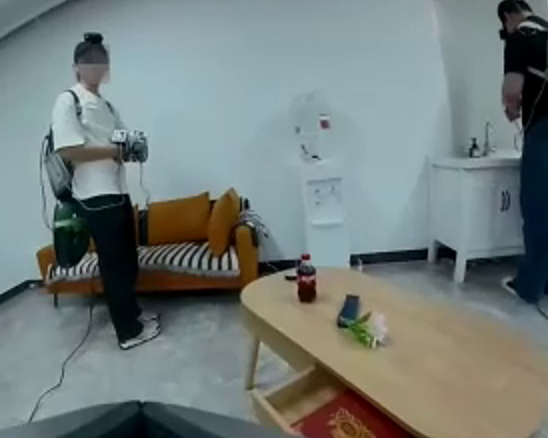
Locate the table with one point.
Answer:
(451, 365)

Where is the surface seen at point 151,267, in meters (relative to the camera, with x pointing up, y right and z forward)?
(-0.316, -0.802, 1.880)

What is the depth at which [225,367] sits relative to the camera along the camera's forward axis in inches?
53.41

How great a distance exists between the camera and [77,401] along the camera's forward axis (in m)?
1.009

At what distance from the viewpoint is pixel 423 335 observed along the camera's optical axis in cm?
81.2

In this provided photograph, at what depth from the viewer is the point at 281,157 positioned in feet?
8.028

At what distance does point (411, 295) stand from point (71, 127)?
156.1 centimetres

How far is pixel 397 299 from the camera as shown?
3.361 feet

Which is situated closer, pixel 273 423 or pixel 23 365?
pixel 273 423

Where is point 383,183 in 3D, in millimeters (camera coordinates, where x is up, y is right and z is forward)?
(281, 850, 2501)

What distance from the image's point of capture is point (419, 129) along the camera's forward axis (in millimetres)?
2446

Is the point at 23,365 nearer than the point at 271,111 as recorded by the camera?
Yes

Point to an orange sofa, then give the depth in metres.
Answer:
(165, 241), 2.255 metres

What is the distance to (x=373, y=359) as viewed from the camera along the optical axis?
0.726 metres

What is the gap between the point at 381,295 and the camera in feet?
3.460

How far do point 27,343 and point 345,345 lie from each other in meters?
1.962

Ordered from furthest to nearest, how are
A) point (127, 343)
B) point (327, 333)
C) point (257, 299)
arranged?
point (127, 343)
point (257, 299)
point (327, 333)

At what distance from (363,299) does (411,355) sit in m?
0.318

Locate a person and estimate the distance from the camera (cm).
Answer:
[97,185], 129.8 cm

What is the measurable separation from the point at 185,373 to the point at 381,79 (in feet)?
7.989
